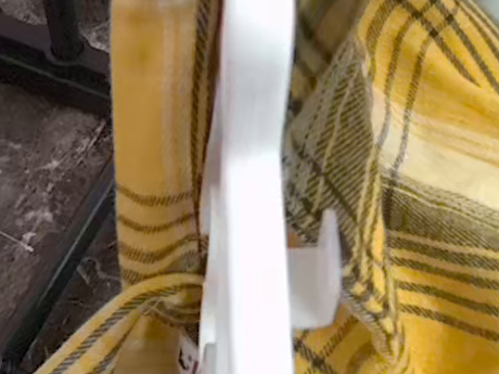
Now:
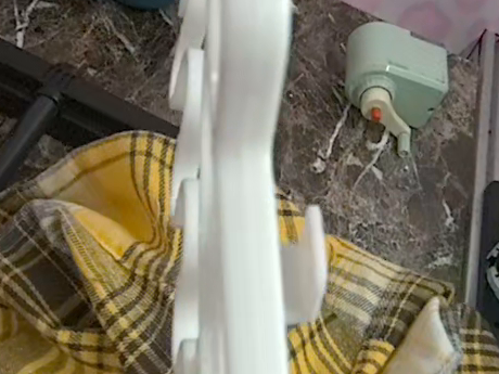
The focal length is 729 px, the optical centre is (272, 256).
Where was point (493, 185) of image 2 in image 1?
out of view
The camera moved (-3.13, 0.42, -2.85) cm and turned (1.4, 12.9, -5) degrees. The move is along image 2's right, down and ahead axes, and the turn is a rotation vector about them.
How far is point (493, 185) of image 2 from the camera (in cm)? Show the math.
In image 1: out of view, so can't triangulate
Depth by eye ≈ 66.2 cm
